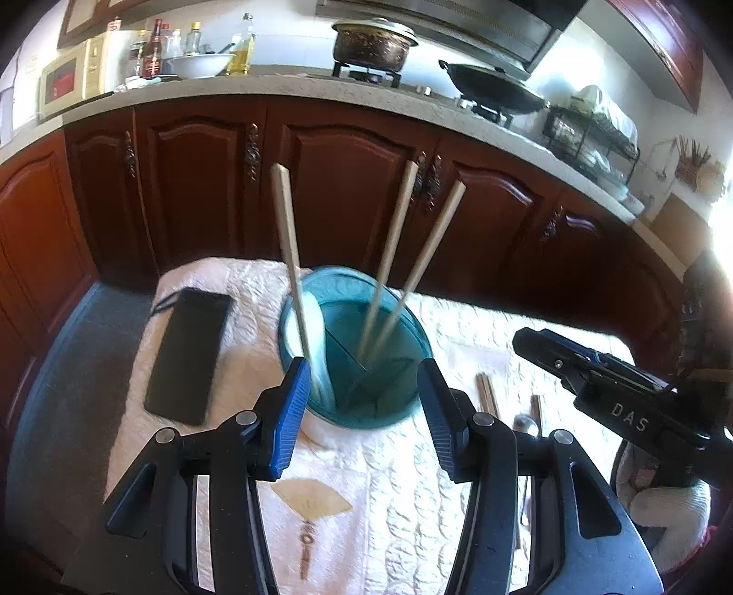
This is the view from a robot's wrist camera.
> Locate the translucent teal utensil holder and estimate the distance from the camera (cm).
354,347, 25.0cm
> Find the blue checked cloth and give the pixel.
I don't see the blue checked cloth anywhere in the frame.
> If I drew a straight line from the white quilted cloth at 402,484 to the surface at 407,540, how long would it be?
6.1cm
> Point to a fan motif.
311,500
